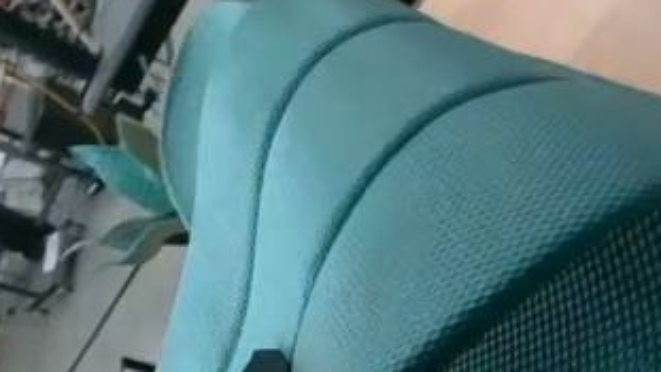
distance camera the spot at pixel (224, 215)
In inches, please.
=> 5.2
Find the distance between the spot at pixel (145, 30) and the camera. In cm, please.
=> 99.8
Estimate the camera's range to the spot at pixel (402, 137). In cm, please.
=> 9.7
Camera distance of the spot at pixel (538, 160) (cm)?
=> 8.5
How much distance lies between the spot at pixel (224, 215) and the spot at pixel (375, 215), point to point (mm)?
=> 49
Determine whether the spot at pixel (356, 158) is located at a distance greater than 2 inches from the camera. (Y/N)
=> Y
